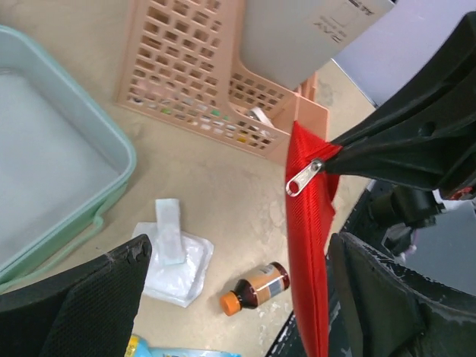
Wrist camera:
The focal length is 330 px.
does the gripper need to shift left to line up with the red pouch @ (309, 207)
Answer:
no
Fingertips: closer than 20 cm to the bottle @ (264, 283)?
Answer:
no
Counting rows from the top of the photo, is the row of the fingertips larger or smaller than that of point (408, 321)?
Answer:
smaller
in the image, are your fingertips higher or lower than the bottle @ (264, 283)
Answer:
higher
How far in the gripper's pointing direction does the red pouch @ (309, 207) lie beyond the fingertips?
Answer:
3.2 cm
